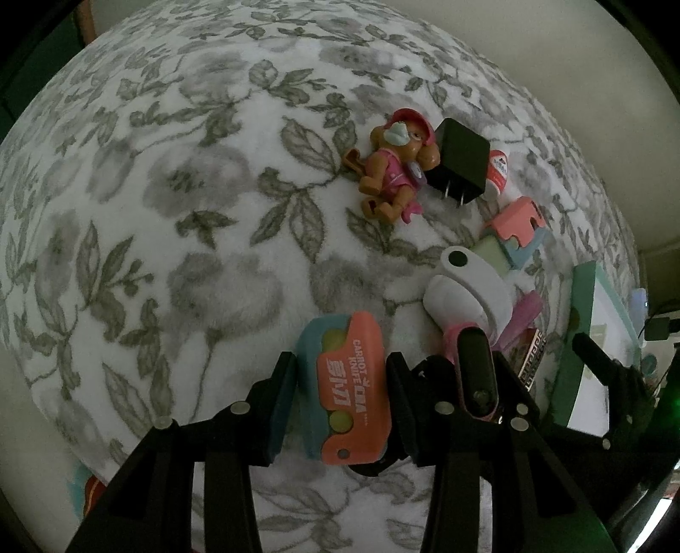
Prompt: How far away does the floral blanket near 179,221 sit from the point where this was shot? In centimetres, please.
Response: 12.7 cm

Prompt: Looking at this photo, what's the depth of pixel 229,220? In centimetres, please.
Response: 13.3 cm

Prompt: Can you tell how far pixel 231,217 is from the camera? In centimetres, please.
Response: 13.4 cm

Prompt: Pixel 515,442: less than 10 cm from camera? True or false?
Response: true

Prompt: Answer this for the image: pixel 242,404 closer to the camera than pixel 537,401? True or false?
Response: true

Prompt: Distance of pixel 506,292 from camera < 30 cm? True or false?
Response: true

